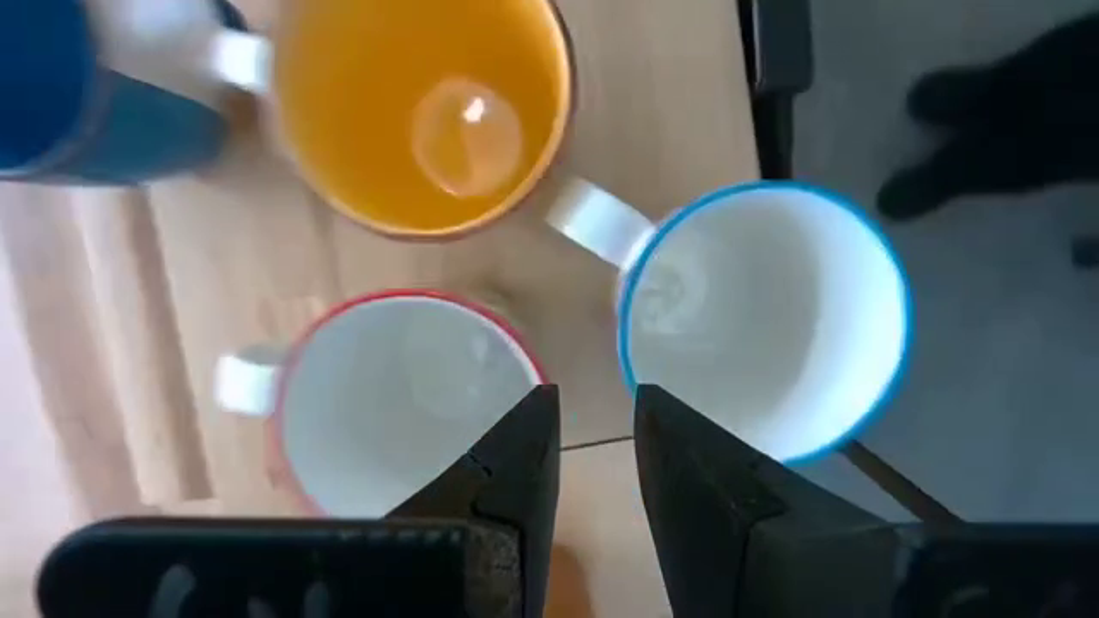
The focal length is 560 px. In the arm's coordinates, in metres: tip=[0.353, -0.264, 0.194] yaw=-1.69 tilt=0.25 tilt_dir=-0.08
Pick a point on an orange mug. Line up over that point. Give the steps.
Orange mug: pixel (421, 103)
Spot straight below the gripper: (579, 322)
Error right in the image ~ -0.070 m
Error up in the image ~ 0.098 m
Image right, in the arm's axes = (cos(yaw), sin(yaw)) = (cos(-1.69), sin(-1.69)) = (-0.119, -0.993)
Image up, in the arm's axes = (-sin(yaw), cos(yaw)) = (0.993, -0.119)
Move = error right * image right + error up * image up = -0.070 * (-0.119, -0.993) + 0.098 * (0.993, -0.119) = (0.106, 0.058) m
Target = tip + move = (0.353, -0.264) + (0.106, 0.058) = (0.459, -0.206) m
Length of the move = sqrt(0.106**2 + 0.058**2) = 0.121 m
Lined up before the move (within 0.02 m)? 0.121 >= 0.02, so no
